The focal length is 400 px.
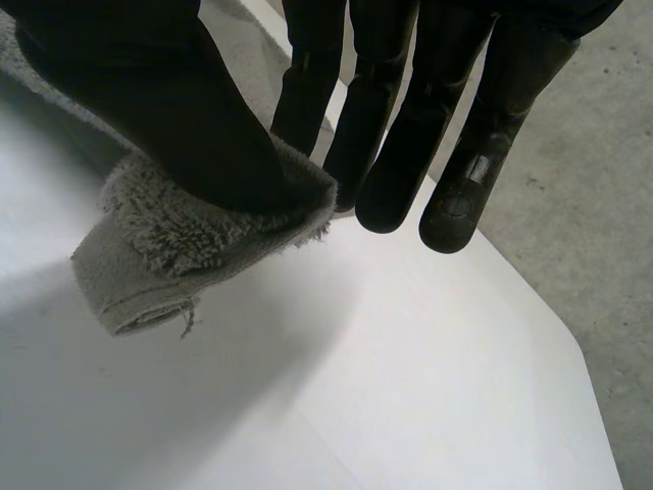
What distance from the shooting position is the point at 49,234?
14.7cm

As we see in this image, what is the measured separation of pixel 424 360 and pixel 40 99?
0.854 ft

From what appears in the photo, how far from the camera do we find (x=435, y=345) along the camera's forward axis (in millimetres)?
293

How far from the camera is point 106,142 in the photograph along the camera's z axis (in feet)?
0.628

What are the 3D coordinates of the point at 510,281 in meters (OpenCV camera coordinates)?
(0.261, 0.055, 0.557)

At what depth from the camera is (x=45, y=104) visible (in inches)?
7.14

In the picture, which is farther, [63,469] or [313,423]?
[313,423]

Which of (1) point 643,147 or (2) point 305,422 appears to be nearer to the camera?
(2) point 305,422

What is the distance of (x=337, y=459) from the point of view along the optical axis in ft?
0.567

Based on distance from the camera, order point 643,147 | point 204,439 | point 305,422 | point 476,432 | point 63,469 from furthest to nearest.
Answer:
point 643,147 > point 476,432 > point 305,422 > point 204,439 > point 63,469

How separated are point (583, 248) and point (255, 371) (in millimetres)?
594

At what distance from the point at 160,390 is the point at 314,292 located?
112mm

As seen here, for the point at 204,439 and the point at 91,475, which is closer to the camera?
the point at 91,475

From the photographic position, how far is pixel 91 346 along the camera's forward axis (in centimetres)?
13.3

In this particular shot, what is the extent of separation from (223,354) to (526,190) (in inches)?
22.57

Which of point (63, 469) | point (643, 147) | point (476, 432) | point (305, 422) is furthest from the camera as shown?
point (643, 147)

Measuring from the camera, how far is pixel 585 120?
55.1cm

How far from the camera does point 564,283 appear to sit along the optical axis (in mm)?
617

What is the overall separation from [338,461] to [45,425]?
4.42 inches

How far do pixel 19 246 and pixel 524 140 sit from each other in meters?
0.622

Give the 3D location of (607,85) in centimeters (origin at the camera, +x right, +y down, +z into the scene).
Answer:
(37.9, -20.8, 53.0)

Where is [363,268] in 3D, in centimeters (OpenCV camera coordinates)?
(3.0, 2.0, 29.3)

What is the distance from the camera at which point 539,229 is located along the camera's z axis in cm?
61.2
